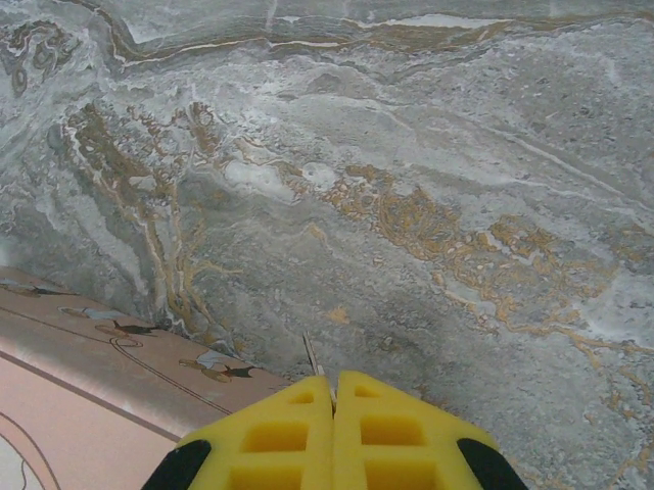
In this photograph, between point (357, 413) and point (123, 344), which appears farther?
point (123, 344)

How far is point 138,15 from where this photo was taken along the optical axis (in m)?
0.23

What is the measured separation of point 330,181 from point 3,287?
0.491ft

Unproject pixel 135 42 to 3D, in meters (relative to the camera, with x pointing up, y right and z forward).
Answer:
(0.115, -0.109, 0.223)

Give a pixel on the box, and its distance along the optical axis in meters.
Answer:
(82, 388), 0.106 meters

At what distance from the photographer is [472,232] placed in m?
0.17

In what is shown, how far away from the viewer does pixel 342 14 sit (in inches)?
7.92

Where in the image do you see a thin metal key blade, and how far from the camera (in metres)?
[311, 352], 0.174 metres

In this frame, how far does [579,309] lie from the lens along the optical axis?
0.16 metres

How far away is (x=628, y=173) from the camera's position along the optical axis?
0.537 ft

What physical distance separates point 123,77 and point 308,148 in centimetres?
11.9

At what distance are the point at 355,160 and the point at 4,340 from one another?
146 millimetres

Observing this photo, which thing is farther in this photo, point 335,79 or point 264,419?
point 335,79

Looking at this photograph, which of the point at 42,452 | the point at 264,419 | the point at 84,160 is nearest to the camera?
the point at 264,419

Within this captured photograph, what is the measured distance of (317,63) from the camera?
19.9cm

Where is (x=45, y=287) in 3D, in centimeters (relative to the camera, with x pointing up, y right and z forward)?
(-2.1, -13.8, 19.3)

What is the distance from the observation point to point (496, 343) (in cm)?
16.2

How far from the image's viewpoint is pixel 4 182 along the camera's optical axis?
22.4 centimetres

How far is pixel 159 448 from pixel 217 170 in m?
0.14
